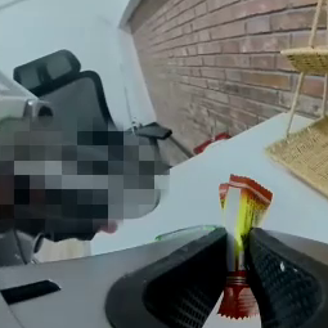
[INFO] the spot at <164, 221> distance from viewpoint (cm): 34.6
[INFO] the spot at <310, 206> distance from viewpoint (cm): 24.1
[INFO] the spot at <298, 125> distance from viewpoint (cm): 42.5
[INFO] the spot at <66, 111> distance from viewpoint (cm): 105.3
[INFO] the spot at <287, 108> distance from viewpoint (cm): 50.0
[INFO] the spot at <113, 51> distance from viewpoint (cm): 236.5
